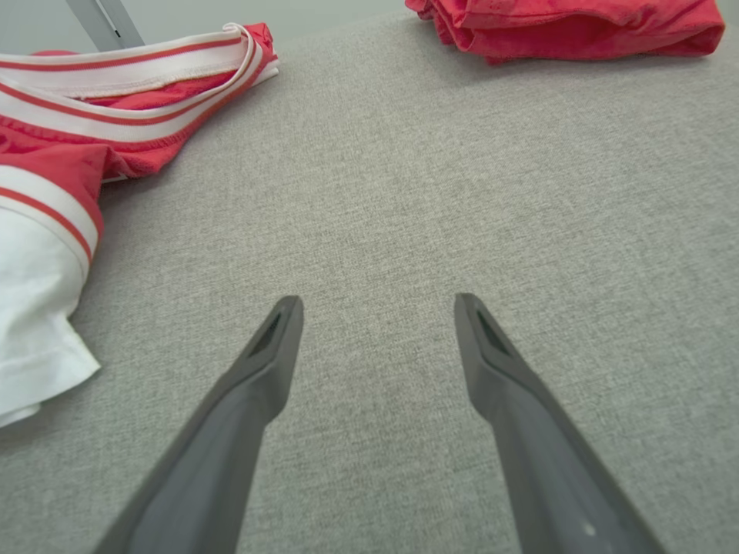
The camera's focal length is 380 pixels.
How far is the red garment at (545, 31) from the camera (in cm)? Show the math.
True span ~ 15.6 cm
Edges: (437, 31), (723, 31)
Span in the image = 723 - 437 = 286 px
Distance = focal length * true span / span in the image = 380 * 15.6 / 286 = 20.7 cm
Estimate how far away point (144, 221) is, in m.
0.20
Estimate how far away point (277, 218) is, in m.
0.18
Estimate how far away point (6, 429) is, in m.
0.14
